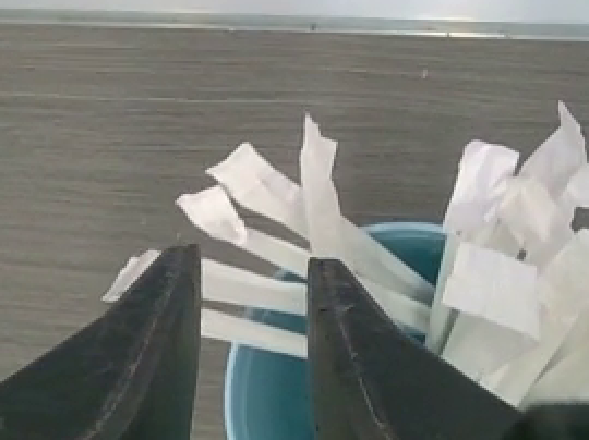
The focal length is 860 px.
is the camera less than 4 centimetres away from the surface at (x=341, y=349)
No
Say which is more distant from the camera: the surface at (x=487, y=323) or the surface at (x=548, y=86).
The surface at (x=548, y=86), by depth.
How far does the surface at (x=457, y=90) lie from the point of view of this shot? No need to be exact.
41 centimetres.
